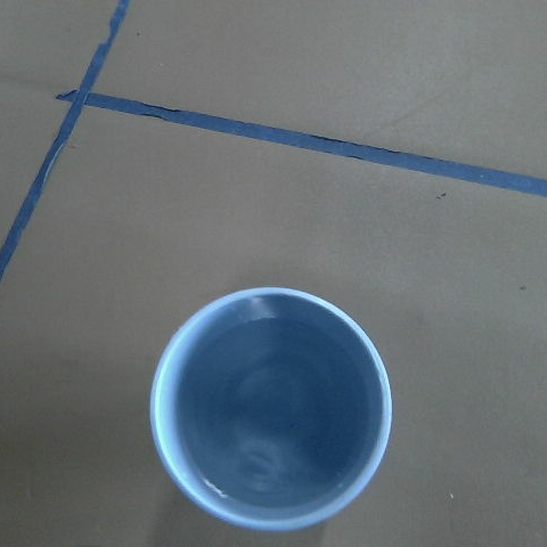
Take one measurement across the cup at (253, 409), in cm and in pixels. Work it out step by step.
True size: about 7.8 cm
Endpoints: (150, 409), (391, 409)
Apparent size = 391 - 150 = 241 px
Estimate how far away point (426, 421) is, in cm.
26.0
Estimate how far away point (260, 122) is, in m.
0.329
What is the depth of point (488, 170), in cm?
29.4
